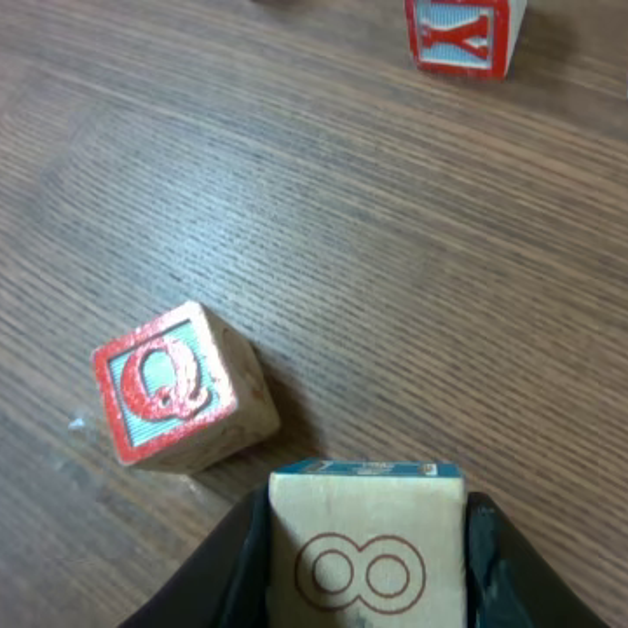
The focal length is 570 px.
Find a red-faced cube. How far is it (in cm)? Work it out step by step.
Location: (463, 28)
Edges: (410, 39), (515, 39)
Span in the image = 515 - 410 = 105 px
Actual span ≈ 3.1 cm
Distance = focal length · actual span / span in the image = 570 · 3.1 / 105 = 16.8 cm
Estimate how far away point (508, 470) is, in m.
0.137
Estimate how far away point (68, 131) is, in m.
0.196
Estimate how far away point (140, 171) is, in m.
0.185
